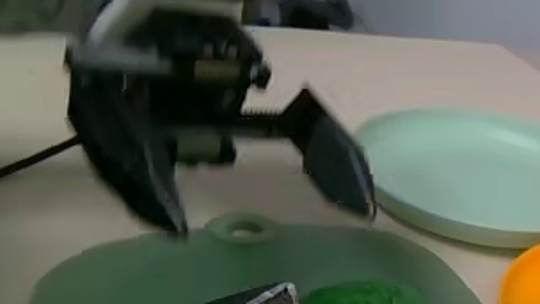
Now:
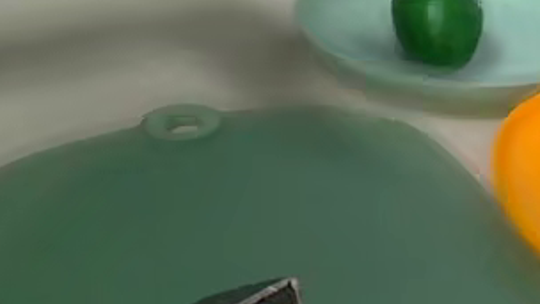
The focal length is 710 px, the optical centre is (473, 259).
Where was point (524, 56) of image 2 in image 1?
[537, 205]
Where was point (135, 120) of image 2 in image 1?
[206, 221]
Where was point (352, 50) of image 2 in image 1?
[391, 182]
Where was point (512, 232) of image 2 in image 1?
out of view
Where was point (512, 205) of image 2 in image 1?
out of view
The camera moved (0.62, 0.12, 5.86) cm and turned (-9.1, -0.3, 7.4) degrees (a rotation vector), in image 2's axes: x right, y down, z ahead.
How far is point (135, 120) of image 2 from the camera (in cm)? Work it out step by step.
In image 1: (206, 221)
Lens distortion: small
Corrected for the turn = (206, 221) rotated by (9.1, 0.3, -7.4) degrees = (196, 142)
Shift in x = 196 - 135 = 61 px
Pixels from centre = 196 - 473 = -277 px
Depth = (focal length · move right - pixels from centre · move ahead) / shift = (710 · 0.62 - (-277) · 5.86) / 61 = (440.2 - (-1623.22)) / 61 = 2063.42 / 61 = 33.8 cm
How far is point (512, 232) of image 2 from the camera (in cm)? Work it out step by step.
In image 1: out of view, so can't triangulate
Depth ≈ 29.0 cm
